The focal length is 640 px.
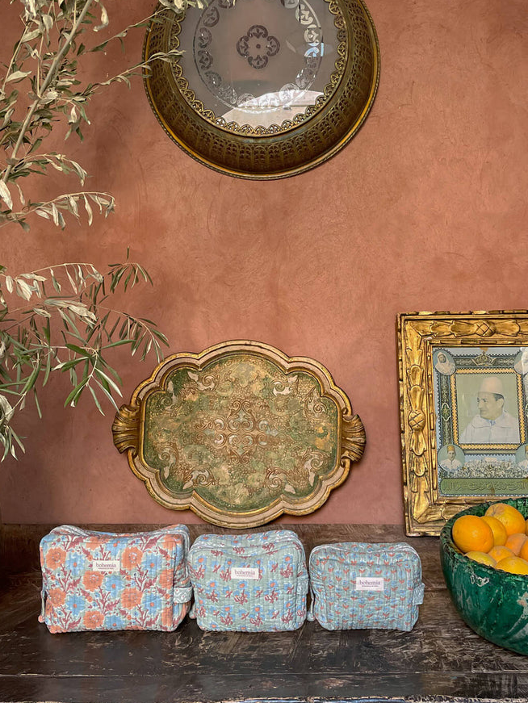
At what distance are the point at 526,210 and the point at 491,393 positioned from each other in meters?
0.44

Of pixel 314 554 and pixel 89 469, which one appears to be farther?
pixel 89 469

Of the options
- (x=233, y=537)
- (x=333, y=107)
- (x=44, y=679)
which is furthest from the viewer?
(x=333, y=107)

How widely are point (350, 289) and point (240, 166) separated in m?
0.39

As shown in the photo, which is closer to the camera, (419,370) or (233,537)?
(233,537)

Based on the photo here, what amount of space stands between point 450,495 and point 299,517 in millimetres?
345

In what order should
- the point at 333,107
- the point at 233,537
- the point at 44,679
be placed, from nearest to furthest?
the point at 44,679 < the point at 233,537 < the point at 333,107

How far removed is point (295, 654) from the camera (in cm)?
103

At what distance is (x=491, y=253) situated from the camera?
1512 millimetres

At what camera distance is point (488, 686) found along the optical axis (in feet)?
3.03

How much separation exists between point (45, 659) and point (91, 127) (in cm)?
117

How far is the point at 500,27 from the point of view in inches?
59.3

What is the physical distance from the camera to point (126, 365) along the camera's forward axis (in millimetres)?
1543

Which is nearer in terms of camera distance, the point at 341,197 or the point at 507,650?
the point at 507,650

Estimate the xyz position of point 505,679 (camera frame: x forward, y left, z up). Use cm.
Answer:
(94, -35, -48)

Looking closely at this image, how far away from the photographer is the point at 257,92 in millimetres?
1475

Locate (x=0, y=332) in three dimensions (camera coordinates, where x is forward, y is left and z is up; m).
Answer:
(1.10, 0.46, 0.03)

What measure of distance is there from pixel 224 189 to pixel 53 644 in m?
1.04

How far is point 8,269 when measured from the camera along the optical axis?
157 cm

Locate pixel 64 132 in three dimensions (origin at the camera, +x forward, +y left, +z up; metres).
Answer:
(1.55, 0.49, 0.54)

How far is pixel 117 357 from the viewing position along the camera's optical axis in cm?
154

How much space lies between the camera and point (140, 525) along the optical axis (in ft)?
4.91

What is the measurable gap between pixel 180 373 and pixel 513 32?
113cm
